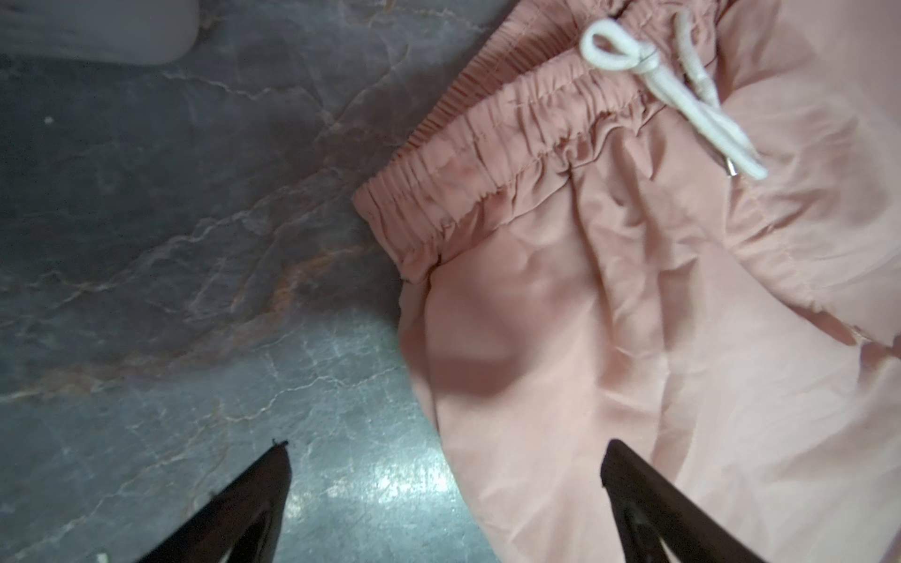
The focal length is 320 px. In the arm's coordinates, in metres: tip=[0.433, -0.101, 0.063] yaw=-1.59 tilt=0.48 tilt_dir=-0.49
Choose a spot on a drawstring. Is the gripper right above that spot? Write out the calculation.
Drawstring: pixel (636, 55)
Going straight down, the gripper lands at: (417, 393)
Offset right in the picture ≈ 0.087 m
Offset up in the picture ≈ 0.136 m
Picture right, in the arm's axes = (cos(yaw), sin(yaw)) = (cos(-1.59), sin(-1.59)) = (-0.019, -1.000)
Picture up, in the arm's axes = (-sin(yaw), cos(yaw)) = (1.000, -0.019)
Move = offset right · picture right + offset up · picture up = 0.087 · (-0.019, -1.000) + 0.136 · (1.000, -0.019) = (0.134, -0.090) m
New position = tip + move = (0.433, -0.101) + (0.134, -0.090) = (0.567, -0.191) m
Distance to move = √(0.134² + (-0.090)²) = 0.161 m
Lined up (within 0.02 m)? 0.161 ≥ 0.02, so no
